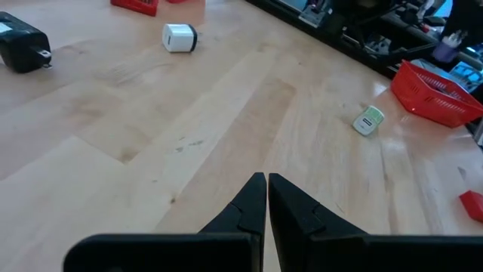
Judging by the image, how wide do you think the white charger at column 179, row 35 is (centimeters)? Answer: 4.3
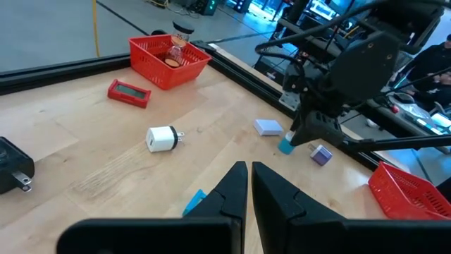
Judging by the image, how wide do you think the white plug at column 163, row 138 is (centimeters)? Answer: 4.6
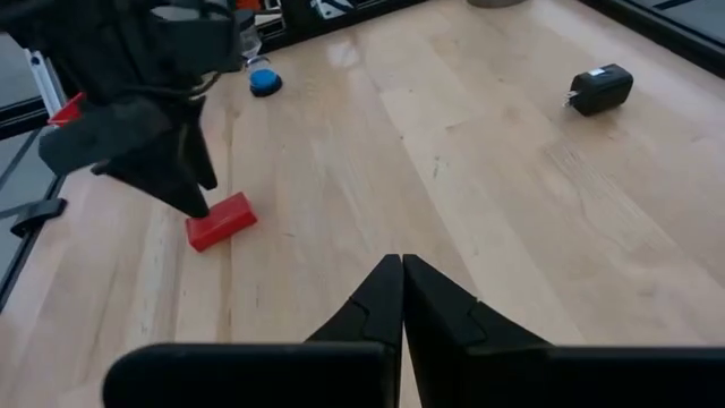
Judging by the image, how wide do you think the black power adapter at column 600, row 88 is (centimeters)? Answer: 3.8
